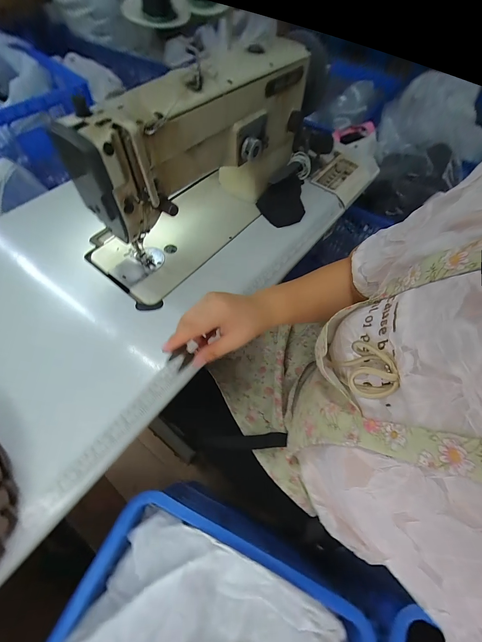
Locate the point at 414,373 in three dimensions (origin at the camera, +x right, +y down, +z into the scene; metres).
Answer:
(0.138, 0.041, 0.214)

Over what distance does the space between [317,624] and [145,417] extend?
39.1 cm

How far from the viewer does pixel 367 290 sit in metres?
0.359

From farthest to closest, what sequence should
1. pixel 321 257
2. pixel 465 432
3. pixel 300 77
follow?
pixel 321 257 → pixel 300 77 → pixel 465 432

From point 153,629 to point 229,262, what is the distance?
22.62 inches

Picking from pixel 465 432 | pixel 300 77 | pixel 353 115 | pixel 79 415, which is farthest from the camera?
pixel 353 115

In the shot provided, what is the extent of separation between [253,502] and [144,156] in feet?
3.032

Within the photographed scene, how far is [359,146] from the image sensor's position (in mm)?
837

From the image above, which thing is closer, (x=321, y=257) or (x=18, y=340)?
(x=18, y=340)

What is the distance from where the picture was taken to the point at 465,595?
6.69 inches

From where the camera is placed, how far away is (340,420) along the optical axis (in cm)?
26.5

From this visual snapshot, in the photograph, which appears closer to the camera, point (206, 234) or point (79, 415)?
point (206, 234)

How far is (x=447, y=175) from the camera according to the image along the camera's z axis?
0.744m

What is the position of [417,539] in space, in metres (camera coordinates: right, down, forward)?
(0.127, 0.157, 0.194)

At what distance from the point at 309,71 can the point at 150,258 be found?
45.2 cm

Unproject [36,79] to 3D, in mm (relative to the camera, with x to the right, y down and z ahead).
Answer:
(-699, -827, 921)

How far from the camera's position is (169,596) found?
0.391 metres

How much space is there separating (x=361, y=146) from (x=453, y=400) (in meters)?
0.915

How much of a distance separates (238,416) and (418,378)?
0.372 metres

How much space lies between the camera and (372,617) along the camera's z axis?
453 millimetres

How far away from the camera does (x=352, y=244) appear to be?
2.931ft

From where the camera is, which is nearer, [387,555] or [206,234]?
[387,555]

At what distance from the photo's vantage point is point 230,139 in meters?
0.421
